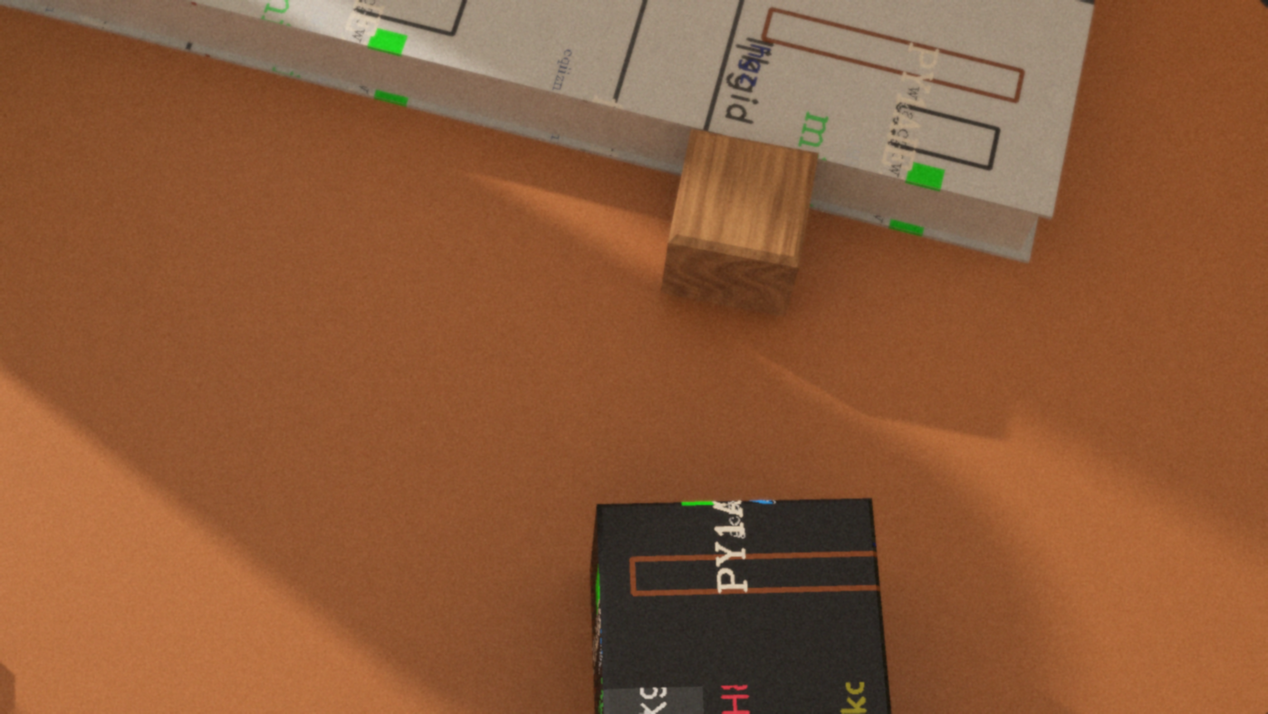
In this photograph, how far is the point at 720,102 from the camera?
0.365m

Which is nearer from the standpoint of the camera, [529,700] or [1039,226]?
[529,700]

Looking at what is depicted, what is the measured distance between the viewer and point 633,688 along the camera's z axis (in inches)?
12.03

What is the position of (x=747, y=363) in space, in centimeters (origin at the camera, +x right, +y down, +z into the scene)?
(2.0, 0.1, 36.6)

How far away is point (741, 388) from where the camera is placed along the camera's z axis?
364mm

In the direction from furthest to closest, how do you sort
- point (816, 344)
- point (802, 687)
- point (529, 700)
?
point (816, 344) → point (529, 700) → point (802, 687)

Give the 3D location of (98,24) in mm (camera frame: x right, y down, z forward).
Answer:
(-101, -62, 385)

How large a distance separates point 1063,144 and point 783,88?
0.051m

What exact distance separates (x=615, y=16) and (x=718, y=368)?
66mm

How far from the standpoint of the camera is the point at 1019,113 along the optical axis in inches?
14.46

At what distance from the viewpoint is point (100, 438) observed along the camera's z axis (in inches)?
13.95

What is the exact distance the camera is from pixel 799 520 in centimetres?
31.7

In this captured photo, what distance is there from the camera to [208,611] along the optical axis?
1.126 ft

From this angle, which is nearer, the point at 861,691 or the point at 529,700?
the point at 861,691

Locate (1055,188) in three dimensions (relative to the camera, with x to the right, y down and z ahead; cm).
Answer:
(7.4, -3.0, 36.2)

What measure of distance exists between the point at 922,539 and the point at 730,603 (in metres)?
0.056

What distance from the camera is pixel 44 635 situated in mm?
340

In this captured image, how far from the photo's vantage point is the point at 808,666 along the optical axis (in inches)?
12.13

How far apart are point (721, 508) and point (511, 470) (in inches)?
2.04

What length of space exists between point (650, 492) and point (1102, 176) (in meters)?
0.106

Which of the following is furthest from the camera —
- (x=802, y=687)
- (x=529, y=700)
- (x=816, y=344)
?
(x=816, y=344)

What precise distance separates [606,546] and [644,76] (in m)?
0.095
